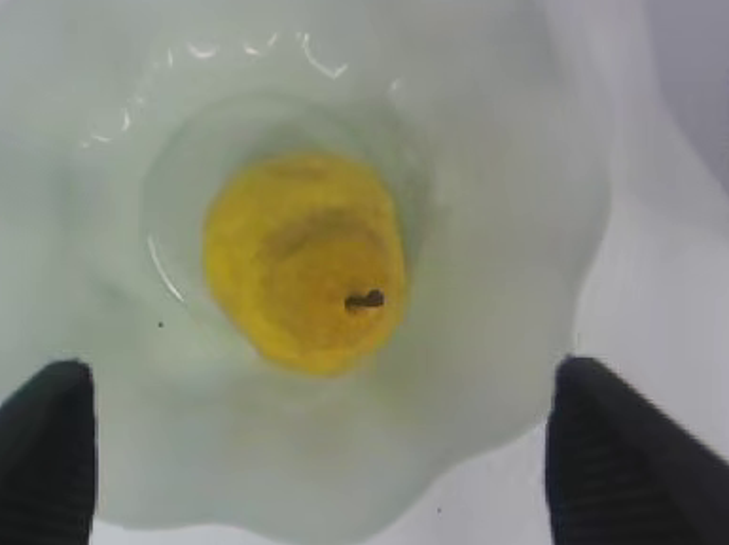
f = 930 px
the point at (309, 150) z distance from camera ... 35.3 centimetres
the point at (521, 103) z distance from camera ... 32.7 centimetres
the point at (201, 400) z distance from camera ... 34.4 centimetres
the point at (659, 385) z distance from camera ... 37.4 centimetres
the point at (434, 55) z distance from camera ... 33.6 centimetres
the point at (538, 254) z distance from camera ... 34.0 centimetres
